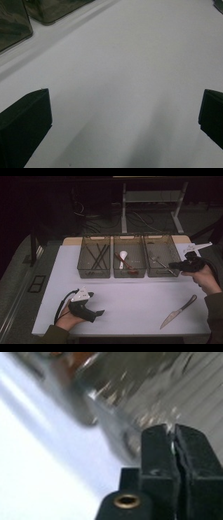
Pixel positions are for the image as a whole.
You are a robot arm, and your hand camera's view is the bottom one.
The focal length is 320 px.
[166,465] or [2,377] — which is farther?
[2,377]

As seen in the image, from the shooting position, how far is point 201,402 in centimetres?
22.9

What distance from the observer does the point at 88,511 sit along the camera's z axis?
208mm

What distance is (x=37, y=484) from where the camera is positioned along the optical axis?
22.7 centimetres

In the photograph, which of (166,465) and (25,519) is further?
(25,519)

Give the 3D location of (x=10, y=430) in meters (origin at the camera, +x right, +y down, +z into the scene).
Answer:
(-0.078, -0.005, 0.255)

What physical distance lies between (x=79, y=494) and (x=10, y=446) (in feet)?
0.233

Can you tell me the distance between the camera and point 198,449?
0.281ft

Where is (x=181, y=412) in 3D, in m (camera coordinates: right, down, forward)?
(0.052, -0.017, 0.230)

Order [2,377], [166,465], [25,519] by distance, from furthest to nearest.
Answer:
[2,377] > [25,519] > [166,465]

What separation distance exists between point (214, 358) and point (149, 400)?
6.5 centimetres

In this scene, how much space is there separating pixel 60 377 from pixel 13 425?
84 mm

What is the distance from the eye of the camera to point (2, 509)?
22.3 centimetres

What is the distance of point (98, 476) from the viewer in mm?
218

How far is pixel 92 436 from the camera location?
0.236 m

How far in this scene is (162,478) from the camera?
75 mm

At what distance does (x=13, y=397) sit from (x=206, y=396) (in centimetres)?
15.7

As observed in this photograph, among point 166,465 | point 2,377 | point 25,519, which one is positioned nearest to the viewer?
point 166,465

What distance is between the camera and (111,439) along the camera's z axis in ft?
0.657

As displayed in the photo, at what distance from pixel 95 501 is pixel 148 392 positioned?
0.090m

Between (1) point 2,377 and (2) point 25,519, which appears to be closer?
(2) point 25,519

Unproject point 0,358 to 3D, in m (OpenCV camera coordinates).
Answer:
(-0.102, -0.072, 0.301)

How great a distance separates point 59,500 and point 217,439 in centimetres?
11.5
